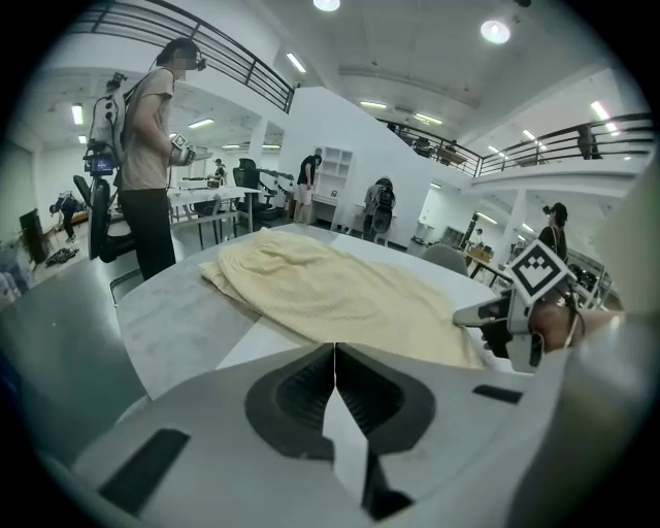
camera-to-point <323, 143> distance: 3.23 m.
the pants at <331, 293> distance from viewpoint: 0.24 m.
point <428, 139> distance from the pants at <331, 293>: 6.39 m.
